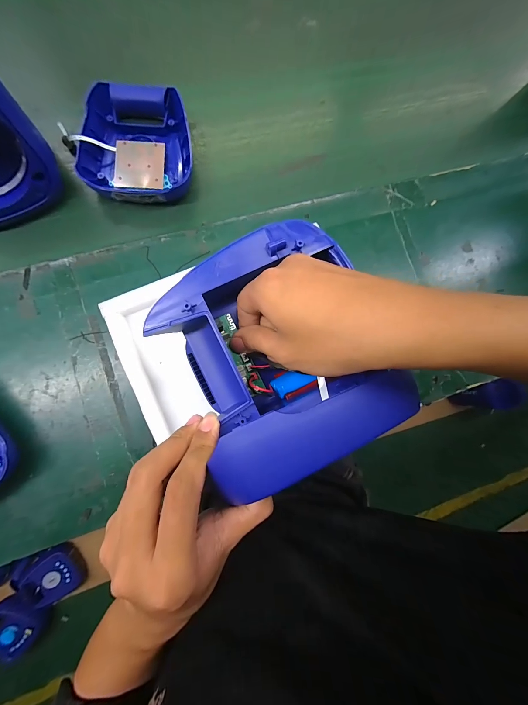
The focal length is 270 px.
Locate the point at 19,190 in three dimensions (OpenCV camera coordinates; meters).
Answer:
(-0.344, -0.228, 0.385)

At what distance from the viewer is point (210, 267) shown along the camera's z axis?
0.710 feet

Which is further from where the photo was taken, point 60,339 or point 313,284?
point 60,339

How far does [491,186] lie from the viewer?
544mm

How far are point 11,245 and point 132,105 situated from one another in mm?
306

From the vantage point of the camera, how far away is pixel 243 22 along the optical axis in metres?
0.52

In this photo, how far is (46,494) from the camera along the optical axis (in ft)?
1.27

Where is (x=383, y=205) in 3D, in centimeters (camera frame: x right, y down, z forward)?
(22.2, -27.3, 50.5)

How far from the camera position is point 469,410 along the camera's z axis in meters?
1.17

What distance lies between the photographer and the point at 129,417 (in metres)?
0.42

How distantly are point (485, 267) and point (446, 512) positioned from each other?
113.9 cm

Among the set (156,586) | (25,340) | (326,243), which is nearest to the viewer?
(156,586)

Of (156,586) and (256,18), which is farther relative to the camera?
(256,18)

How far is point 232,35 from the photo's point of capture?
1.726ft

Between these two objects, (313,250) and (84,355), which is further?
(84,355)

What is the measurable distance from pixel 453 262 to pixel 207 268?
0.52 metres

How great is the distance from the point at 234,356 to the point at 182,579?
0.532ft

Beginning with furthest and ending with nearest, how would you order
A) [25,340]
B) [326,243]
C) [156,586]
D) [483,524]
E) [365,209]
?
[483,524]
[365,209]
[25,340]
[326,243]
[156,586]

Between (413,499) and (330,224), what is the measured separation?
147.1 cm

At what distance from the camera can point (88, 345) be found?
0.41 m

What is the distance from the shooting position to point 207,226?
1.497ft

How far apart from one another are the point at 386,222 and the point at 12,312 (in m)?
0.63

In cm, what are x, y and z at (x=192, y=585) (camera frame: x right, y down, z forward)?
(-4.1, 13.5, 15.8)
